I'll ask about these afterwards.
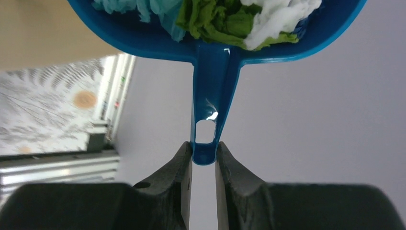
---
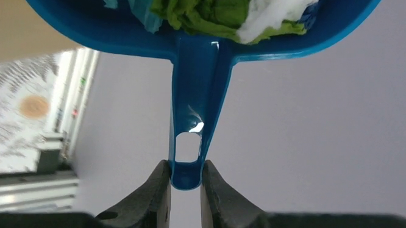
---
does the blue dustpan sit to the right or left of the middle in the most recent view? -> left
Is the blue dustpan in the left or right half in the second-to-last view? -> left
